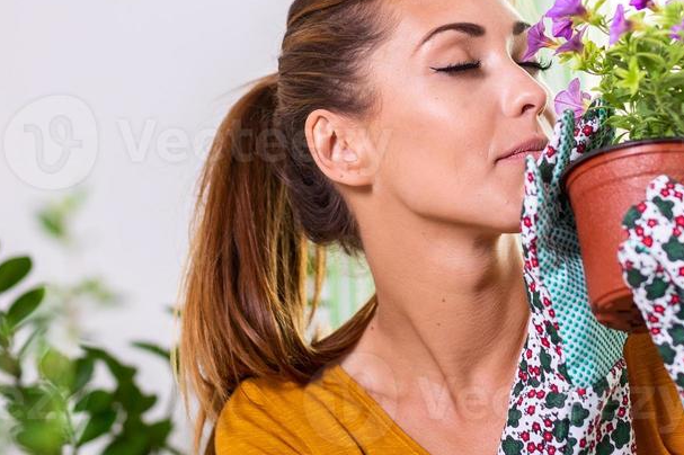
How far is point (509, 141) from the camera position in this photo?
3.76 feet

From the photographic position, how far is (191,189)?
212cm

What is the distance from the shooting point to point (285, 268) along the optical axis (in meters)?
1.47

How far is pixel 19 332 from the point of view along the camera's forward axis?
6.98 ft

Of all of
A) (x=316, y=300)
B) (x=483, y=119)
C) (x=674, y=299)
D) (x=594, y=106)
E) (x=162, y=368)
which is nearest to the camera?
(x=674, y=299)

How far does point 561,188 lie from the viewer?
874 mm

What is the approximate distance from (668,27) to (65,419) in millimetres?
733

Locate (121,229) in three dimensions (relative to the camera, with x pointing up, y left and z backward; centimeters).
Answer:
(0, 39, -218)

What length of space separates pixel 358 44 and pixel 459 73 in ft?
0.48

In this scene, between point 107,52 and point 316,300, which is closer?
point 316,300

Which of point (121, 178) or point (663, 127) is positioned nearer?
point (663, 127)

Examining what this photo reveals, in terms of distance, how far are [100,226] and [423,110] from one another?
113cm

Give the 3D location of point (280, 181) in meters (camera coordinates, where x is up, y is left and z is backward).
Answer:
(0.06, 0.07, -1.47)

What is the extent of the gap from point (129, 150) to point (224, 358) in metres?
0.93

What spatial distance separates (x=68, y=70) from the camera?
2287 millimetres

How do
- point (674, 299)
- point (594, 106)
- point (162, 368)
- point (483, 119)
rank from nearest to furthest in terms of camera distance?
point (674, 299)
point (594, 106)
point (483, 119)
point (162, 368)

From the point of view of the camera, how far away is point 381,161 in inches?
50.5

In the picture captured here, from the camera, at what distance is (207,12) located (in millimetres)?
2175

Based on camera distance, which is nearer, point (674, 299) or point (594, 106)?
point (674, 299)

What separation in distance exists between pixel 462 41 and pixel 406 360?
0.35 m

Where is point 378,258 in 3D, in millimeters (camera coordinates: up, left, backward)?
(-34, -41, -1326)

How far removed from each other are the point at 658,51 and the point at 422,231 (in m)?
0.50

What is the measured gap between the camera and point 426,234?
124 centimetres
